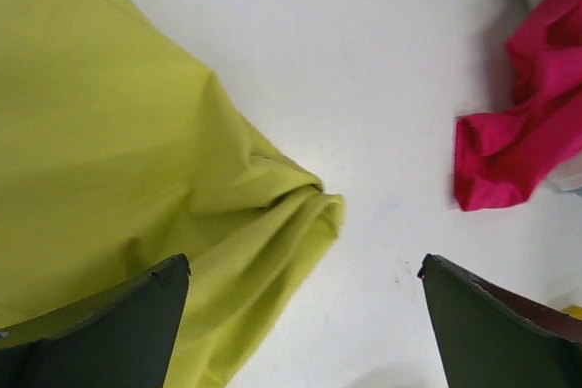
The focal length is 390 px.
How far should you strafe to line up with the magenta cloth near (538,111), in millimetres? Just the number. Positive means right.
210
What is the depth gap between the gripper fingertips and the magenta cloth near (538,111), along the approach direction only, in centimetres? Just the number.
21.8
